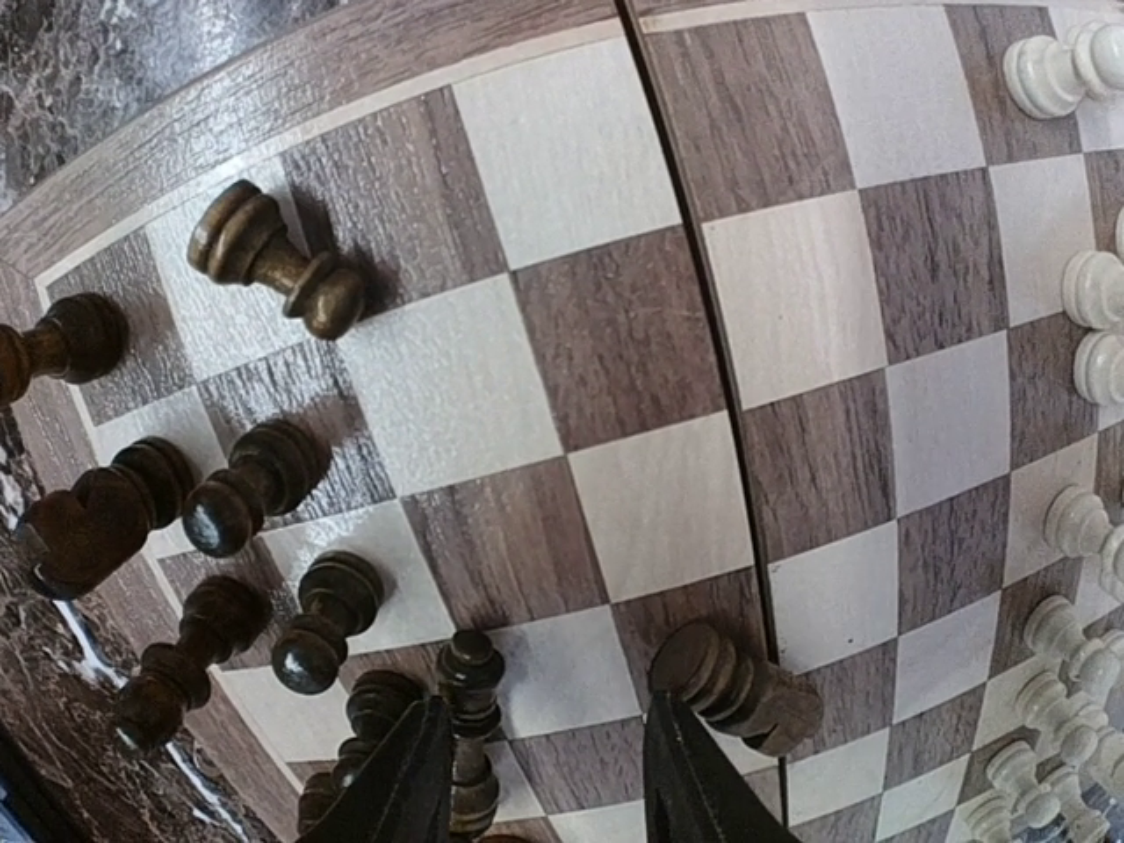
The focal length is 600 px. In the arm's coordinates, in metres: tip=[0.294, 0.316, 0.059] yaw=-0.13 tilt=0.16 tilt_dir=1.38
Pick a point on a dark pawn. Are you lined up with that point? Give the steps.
Dark pawn: at (341, 587)
Going straight down, the gripper lands at: (546, 662)
Error right in the image ≈ -0.035 m
Error up in the image ≈ 0.023 m
Image right, in the arm's axes = (cos(yaw), sin(yaw)) = (cos(-0.13), sin(-0.13)) = (0.992, -0.130)
Image up, in the arm's axes = (-sin(yaw), cos(yaw)) = (0.130, 0.992)
Move = error right × image right + error up × image up = -0.035 × (0.992, -0.130) + 0.023 × (0.130, 0.992) = (-0.032, 0.027) m
Goal = tip + move = (0.294, 0.316) + (-0.032, 0.027) = (0.262, 0.343) m
Distance to move = √((-0.032)² + 0.027²) = 0.042 m
Lined up (within 0.02 m)? 0.042 ≥ 0.02, so no
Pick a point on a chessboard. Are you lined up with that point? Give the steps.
Chessboard: at (715, 352)
Going straight down, the gripper lands at: (546, 662)
Error right in the image ≈ 0.027 m
Error up in the image ≈ 0.061 m
Image right, in the arm's axes = (cos(yaw), sin(yaw)) = (cos(-0.13), sin(-0.13)) = (0.992, -0.130)
Image up, in the arm's axes = (-sin(yaw), cos(yaw)) = (0.130, 0.992)
Move = error right × image right + error up × image up = 0.027 × (0.992, -0.130) + 0.061 × (0.130, 0.992) = (0.035, 0.057) m
Goal = tip + move = (0.294, 0.316) + (0.035, 0.057) = (0.329, 0.373) m
Distance to move = √(0.035² + 0.057²) = 0.067 m
Lined up (within 0.02 m)? 0.067 ≥ 0.02, so no
